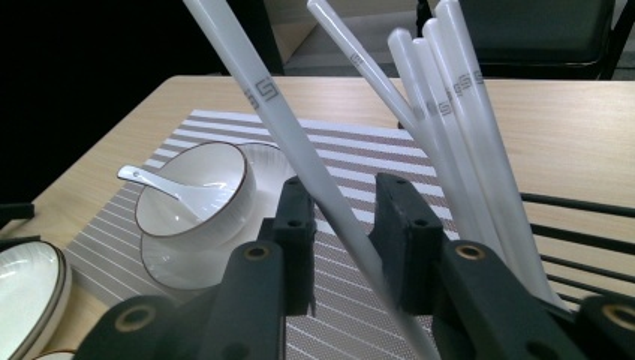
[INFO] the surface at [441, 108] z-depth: 124 mm.
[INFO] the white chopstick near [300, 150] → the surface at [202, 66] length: 1931 mm.
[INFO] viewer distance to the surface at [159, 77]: 1589 mm.
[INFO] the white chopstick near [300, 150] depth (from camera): 89 mm.
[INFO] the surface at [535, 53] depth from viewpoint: 734 mm.
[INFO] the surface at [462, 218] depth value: 128 mm.
